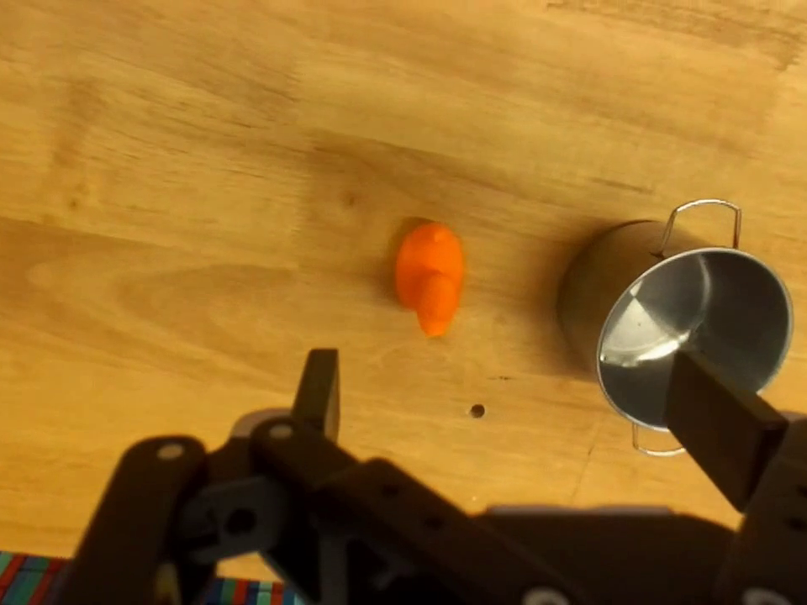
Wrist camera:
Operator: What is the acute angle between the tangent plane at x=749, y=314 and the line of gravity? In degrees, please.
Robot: 15
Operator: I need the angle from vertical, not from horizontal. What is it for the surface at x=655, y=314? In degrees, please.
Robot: 84
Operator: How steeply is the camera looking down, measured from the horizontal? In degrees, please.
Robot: 69
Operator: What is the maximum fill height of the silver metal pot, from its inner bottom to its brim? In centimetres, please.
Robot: 6
